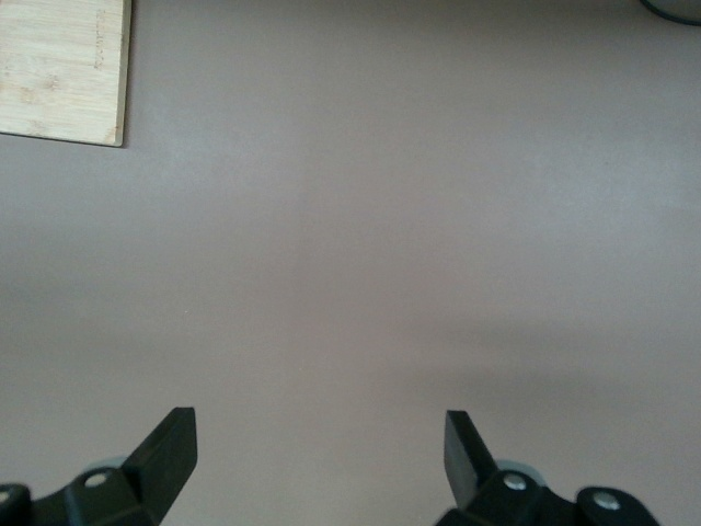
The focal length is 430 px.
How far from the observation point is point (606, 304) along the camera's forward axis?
0.553 metres

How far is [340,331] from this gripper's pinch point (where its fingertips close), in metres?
0.396

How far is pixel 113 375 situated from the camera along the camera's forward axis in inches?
22.29

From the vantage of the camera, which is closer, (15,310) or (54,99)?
(54,99)

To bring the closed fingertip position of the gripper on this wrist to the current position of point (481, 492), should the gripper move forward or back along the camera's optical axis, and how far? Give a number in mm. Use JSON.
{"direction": "back", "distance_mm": 60}

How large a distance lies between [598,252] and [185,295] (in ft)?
1.773

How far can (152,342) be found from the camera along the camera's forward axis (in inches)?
22.09

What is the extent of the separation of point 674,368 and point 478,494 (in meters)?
0.613

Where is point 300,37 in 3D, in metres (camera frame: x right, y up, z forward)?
(-0.065, 0.279, 0.518)

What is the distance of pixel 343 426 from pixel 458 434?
0.476 m

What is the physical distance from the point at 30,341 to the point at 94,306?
4.02 inches

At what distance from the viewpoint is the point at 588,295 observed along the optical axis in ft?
1.811

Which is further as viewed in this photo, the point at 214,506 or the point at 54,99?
the point at 214,506

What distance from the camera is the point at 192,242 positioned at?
54.6 cm

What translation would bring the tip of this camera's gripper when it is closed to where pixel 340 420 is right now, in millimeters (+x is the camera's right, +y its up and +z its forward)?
(-7, -150, 408)

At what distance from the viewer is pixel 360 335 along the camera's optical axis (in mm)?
559

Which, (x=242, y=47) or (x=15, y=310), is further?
(x=15, y=310)

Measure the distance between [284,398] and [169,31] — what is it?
489 millimetres

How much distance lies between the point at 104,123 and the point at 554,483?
75.7 centimetres

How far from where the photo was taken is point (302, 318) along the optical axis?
0.557 metres

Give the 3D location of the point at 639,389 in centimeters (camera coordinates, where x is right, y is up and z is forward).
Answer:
(38.5, -16.8, 56.5)

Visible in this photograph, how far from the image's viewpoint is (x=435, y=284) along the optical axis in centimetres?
55.1

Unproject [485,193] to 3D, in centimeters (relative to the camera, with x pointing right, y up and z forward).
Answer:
(16.8, 9.1, 53.8)

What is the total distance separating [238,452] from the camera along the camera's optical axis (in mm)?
578

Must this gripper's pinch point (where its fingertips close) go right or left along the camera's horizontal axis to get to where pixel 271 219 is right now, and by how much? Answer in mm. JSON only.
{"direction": "left", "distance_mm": 94}
